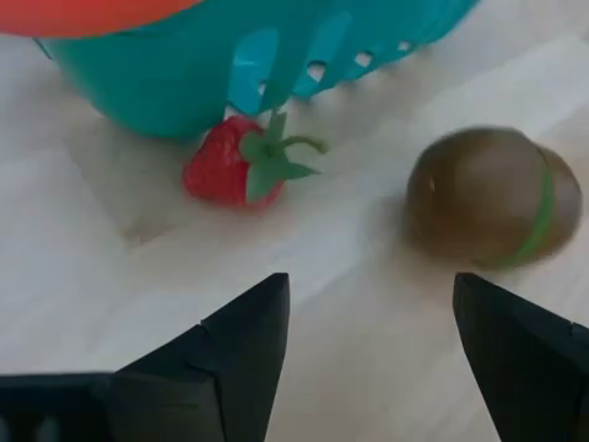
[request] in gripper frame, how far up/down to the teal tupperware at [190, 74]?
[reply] up: 5.7 cm
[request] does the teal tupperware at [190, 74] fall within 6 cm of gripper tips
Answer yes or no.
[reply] no
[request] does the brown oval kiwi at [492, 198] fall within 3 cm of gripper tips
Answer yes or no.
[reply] no
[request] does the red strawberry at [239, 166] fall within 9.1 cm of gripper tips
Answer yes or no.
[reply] yes
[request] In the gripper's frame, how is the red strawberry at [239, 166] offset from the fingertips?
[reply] left: 4.2 cm, then up: 2.9 cm, then forward: 2.9 cm
